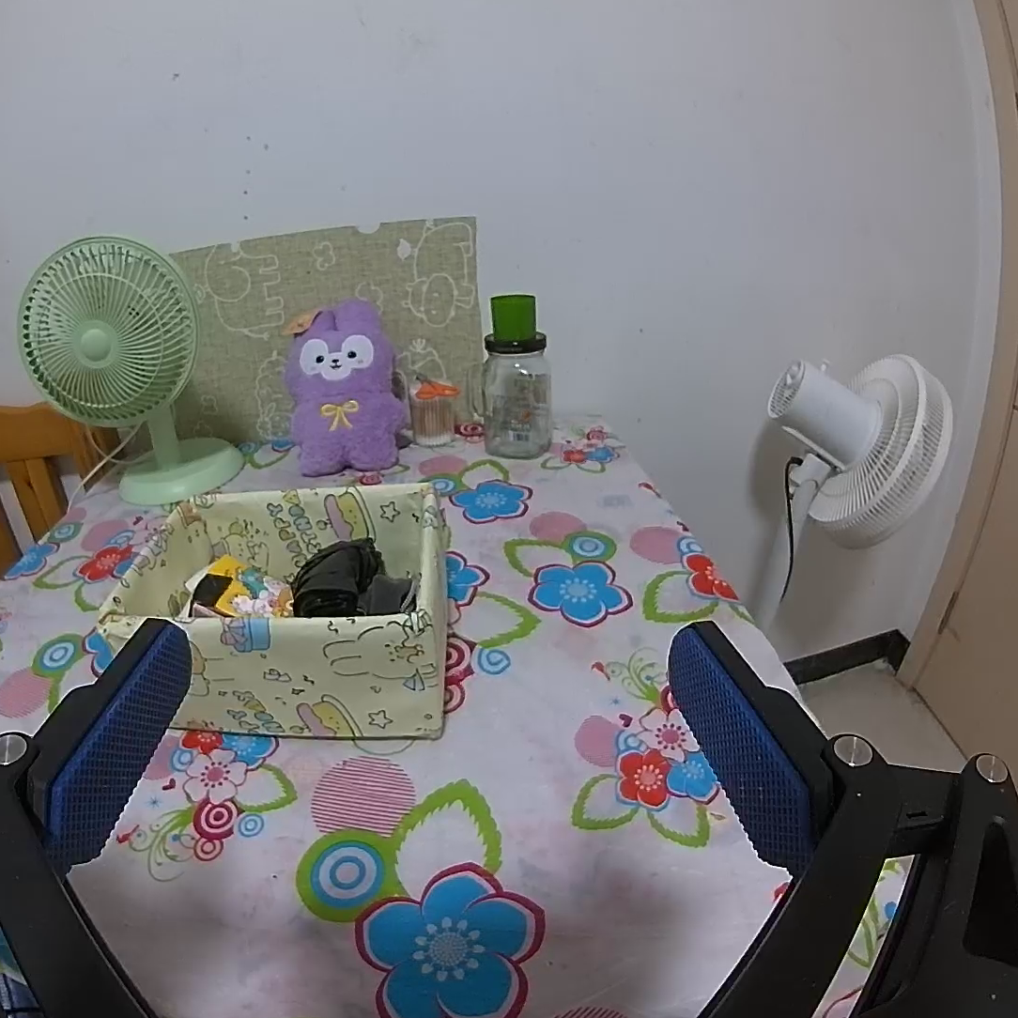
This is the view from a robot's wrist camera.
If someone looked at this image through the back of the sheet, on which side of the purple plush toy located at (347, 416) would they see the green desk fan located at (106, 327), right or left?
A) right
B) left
A)
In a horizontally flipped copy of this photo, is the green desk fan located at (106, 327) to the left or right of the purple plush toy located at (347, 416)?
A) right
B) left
A)
